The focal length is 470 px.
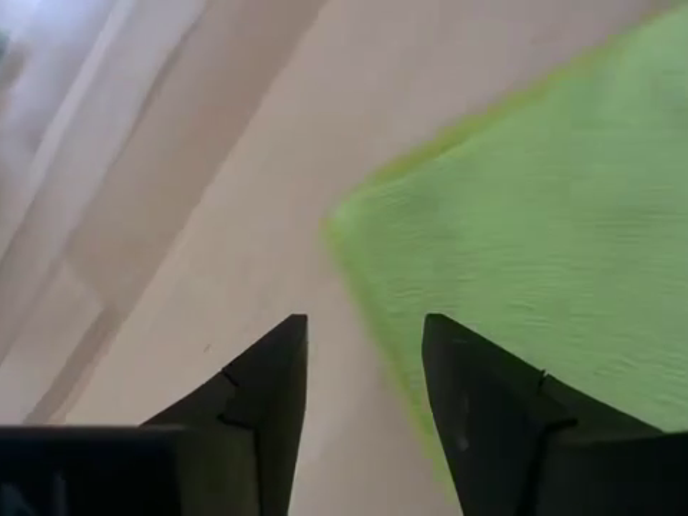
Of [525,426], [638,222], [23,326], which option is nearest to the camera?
[525,426]

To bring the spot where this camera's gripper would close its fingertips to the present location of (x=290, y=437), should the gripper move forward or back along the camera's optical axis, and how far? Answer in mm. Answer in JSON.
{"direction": "back", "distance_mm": 29}

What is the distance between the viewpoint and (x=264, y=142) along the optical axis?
0.171m

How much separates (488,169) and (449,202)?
0.015m

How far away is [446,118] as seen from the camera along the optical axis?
15.0cm

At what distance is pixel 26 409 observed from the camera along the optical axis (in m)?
0.200

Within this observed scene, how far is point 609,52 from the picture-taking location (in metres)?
0.137

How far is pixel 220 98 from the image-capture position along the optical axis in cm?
17.9

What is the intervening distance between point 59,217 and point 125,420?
96 millimetres

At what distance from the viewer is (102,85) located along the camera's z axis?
7.88 inches

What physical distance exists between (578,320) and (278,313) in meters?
0.094

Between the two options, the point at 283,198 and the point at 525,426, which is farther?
the point at 283,198

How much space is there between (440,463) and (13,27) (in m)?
0.276

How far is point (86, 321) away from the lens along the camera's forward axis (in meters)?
0.192

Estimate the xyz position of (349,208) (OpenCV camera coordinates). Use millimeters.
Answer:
(1, -17, 158)

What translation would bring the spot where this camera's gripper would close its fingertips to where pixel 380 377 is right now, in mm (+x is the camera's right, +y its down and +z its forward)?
(7, 18, 40)

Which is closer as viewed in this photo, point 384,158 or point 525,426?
point 525,426

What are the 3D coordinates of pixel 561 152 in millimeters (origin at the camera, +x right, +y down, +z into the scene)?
(63, -31, 138)

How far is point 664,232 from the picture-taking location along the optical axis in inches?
5.06

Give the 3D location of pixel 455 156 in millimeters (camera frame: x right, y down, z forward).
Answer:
(35, -32, 148)

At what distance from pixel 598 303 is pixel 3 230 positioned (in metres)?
0.250

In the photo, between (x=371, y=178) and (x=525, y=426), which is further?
(x=371, y=178)

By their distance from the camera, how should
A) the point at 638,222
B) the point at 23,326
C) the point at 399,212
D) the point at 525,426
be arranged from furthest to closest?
the point at 23,326 → the point at 399,212 → the point at 638,222 → the point at 525,426

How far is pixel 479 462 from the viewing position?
79 millimetres

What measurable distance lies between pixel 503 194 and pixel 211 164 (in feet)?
0.351

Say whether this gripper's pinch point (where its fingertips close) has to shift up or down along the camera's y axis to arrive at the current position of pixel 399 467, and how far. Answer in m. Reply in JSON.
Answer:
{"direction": "down", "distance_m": 0.046}

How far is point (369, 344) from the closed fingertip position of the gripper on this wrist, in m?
0.043
